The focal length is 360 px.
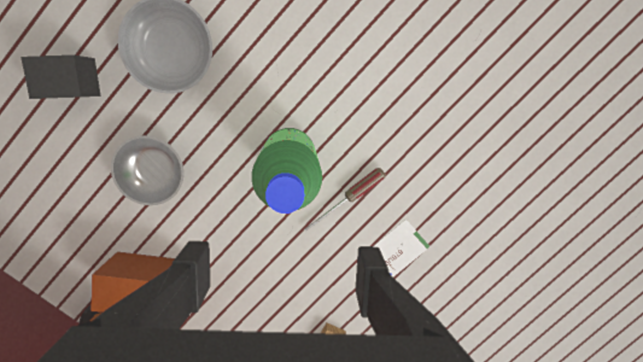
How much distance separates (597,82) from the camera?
0.459 meters

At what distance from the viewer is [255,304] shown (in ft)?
1.658

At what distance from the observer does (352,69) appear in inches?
17.06

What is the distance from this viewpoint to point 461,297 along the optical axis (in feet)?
1.721

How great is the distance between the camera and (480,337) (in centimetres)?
54.4

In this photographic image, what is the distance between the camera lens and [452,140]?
465 millimetres

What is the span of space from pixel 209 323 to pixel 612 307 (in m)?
0.587

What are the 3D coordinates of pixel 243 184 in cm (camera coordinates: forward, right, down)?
(46.0, -10.3, 0.4)

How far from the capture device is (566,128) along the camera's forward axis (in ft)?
1.547

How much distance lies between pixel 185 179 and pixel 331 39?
0.832 ft

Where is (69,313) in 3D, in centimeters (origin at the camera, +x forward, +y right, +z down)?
(48.9, -35.1, 18.3)

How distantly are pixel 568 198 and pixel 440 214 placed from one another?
0.575 ft

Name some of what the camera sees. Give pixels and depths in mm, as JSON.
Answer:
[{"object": "card", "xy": [402, 246], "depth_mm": 497}, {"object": "block", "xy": [123, 276], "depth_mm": 419}, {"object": "bowl", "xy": [147, 170], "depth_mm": 443}, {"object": "bottle", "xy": [286, 163], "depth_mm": 301}, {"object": "screwdriver", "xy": [356, 191], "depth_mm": 455}]

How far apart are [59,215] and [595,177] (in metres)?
0.711

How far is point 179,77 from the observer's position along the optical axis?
415mm
